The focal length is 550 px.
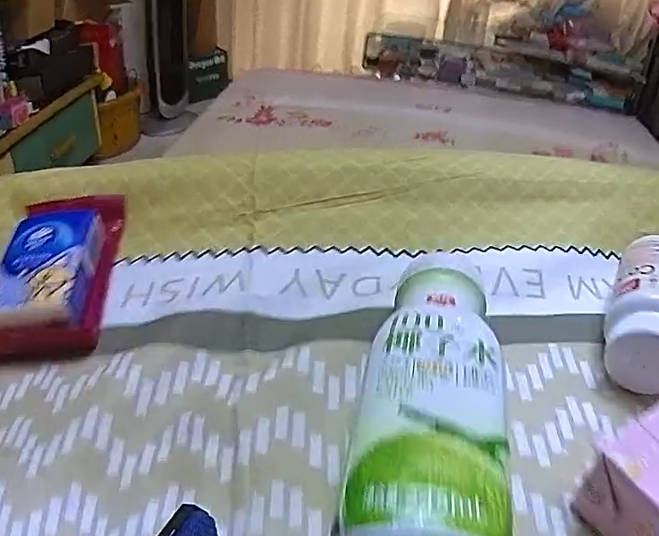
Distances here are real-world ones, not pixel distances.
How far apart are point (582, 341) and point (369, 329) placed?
10.3 cm

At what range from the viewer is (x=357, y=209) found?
31.6cm

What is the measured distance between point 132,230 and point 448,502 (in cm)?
24.6

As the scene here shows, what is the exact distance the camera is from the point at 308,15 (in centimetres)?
258.6

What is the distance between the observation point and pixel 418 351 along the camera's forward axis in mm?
173

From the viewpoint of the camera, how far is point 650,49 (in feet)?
7.12

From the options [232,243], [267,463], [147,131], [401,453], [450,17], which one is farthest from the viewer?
[450,17]

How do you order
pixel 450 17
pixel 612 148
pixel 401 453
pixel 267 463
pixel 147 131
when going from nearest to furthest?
pixel 401 453
pixel 267 463
pixel 612 148
pixel 147 131
pixel 450 17

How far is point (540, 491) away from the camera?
0.588 ft

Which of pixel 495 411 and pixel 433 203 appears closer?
pixel 495 411

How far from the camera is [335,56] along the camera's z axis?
2689mm

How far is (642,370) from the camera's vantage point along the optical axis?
21.0 cm

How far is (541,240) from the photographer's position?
30.3 centimetres

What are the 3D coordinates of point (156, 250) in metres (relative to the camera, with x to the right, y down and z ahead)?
(-0.095, -0.012, 0.294)

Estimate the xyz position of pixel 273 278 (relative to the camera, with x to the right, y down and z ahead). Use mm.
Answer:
(-28, 5, 273)

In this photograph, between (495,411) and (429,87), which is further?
(429,87)

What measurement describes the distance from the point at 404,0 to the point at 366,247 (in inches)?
105.14

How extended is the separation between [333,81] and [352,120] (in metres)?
0.51

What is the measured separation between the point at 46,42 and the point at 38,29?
7.6cm

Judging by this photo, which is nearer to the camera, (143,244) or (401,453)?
(401,453)

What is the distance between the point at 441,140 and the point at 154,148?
3.620 ft

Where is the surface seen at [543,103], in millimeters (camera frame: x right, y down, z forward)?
(888, -745, 2195)

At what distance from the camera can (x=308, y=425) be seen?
205mm
